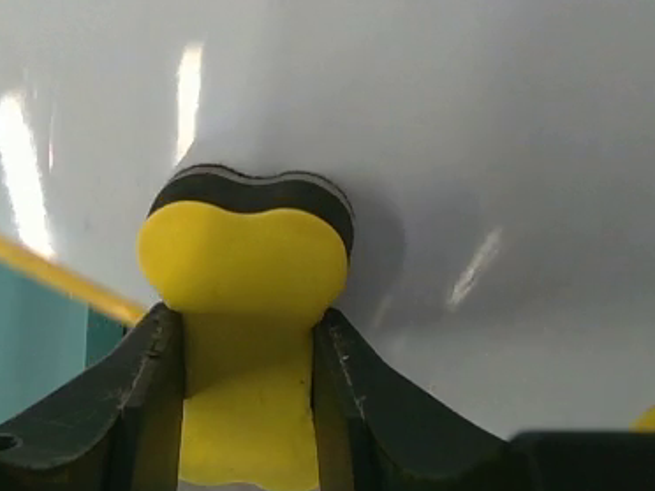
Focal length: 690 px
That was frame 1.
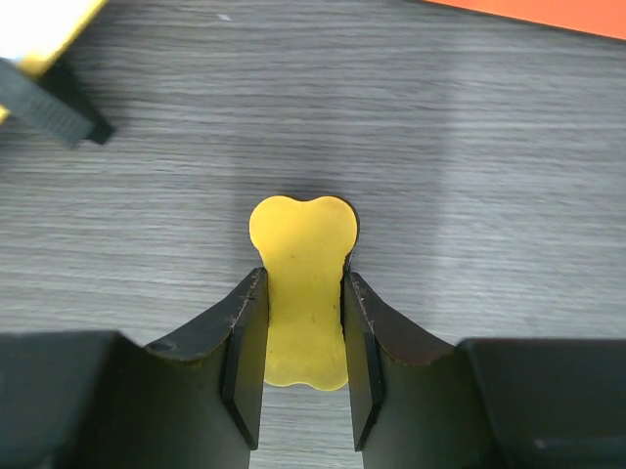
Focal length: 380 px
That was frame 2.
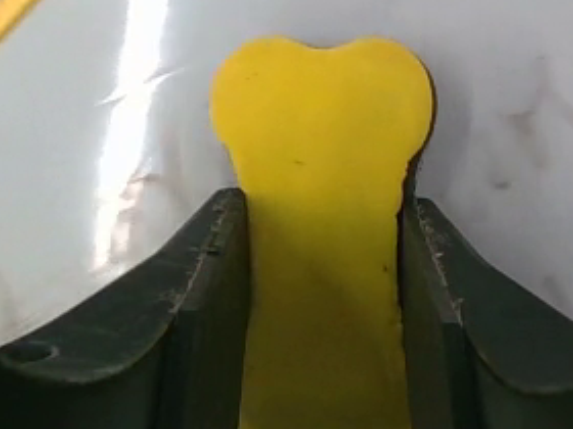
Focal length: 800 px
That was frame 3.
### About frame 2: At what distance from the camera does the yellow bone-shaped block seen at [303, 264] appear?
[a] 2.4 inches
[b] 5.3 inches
[b]

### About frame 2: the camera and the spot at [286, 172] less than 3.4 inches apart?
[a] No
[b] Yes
[a]

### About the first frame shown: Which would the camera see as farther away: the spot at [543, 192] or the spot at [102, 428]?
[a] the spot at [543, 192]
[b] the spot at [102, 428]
[a]

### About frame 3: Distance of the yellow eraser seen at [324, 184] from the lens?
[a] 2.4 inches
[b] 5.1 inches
[b]

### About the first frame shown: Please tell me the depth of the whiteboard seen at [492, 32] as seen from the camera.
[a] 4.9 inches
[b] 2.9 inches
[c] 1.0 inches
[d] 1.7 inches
[a]

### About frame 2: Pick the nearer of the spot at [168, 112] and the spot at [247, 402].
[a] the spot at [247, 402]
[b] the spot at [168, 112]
[a]

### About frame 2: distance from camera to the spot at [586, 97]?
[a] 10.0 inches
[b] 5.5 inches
[b]

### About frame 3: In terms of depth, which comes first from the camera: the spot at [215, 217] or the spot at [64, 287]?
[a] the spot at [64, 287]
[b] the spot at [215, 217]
[b]

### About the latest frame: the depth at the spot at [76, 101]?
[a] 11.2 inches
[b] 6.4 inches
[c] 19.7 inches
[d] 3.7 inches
[b]

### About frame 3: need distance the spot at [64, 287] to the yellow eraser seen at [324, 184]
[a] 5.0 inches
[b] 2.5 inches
[b]

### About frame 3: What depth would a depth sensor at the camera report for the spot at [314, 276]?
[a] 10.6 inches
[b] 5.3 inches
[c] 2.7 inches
[b]

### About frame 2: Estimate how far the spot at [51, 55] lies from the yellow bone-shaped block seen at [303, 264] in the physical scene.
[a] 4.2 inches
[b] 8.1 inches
[a]

